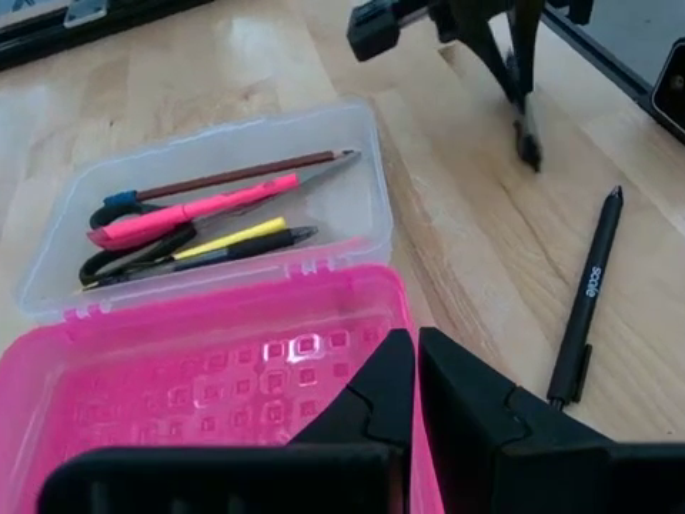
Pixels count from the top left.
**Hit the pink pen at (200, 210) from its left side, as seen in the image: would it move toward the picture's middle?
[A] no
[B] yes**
B

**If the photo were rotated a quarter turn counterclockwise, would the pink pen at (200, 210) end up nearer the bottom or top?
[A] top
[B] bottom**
B

